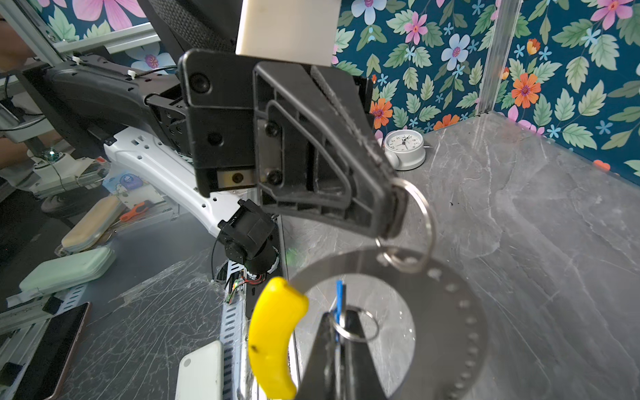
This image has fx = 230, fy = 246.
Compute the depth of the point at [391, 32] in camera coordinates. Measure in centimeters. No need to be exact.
around 57 centimeters
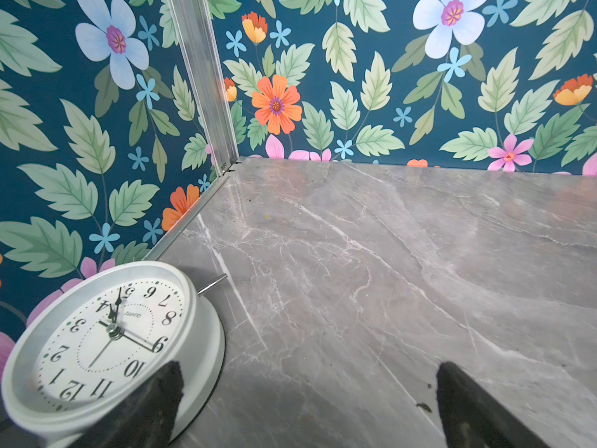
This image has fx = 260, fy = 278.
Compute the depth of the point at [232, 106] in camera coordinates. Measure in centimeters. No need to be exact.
around 47 centimeters
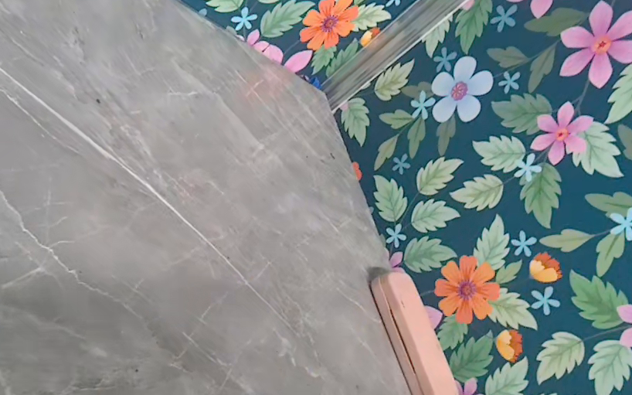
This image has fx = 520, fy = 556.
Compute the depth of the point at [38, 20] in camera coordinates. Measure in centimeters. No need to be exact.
around 42 centimeters
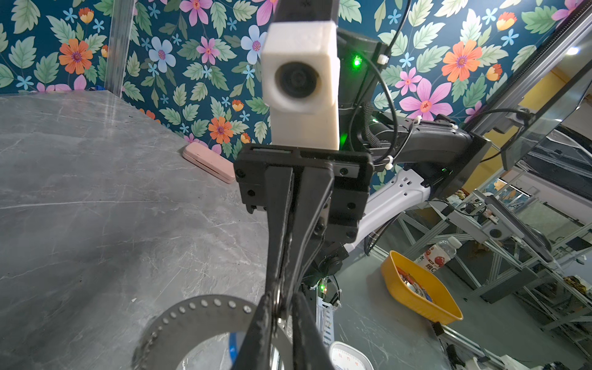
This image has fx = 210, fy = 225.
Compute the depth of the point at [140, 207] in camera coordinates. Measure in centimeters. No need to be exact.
around 42 centimeters
